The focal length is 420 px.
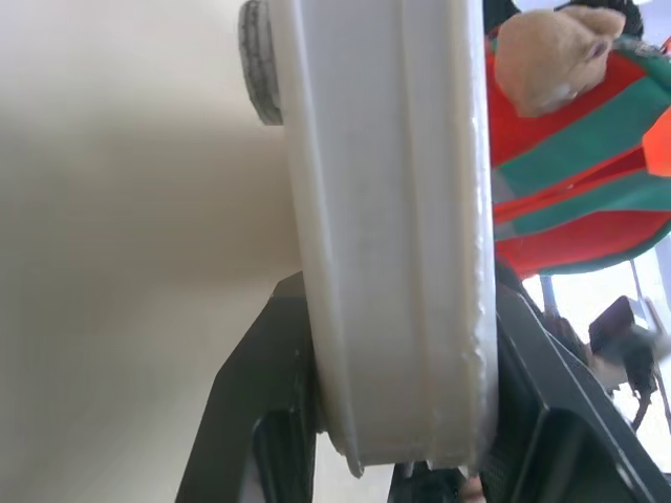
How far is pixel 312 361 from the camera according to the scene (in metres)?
0.065

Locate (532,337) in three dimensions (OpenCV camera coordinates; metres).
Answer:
(0.030, 0.013, 0.064)

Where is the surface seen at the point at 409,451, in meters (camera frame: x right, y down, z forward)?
(0.011, 0.031, 0.064)

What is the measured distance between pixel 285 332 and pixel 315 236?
1.8 cm

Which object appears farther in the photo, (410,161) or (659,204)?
(659,204)

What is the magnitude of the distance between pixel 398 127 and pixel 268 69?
22 mm

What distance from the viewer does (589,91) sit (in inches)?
12.70

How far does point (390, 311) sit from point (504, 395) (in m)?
0.021

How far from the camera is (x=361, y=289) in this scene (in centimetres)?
5.8

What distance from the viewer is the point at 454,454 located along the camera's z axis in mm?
63

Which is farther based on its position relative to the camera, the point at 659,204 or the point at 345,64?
the point at 659,204

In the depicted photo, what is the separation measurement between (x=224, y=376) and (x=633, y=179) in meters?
0.380

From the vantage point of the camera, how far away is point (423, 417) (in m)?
0.062

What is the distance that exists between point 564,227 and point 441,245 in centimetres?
38.4

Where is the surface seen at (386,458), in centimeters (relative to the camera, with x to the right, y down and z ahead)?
(0.8, 3.3, 6.5)

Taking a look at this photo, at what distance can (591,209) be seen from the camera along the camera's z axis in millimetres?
355

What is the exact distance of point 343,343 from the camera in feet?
0.196

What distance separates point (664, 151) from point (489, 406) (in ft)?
1.145

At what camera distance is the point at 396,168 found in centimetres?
5.7

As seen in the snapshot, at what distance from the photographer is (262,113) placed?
66 millimetres

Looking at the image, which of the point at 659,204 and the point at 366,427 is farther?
the point at 659,204
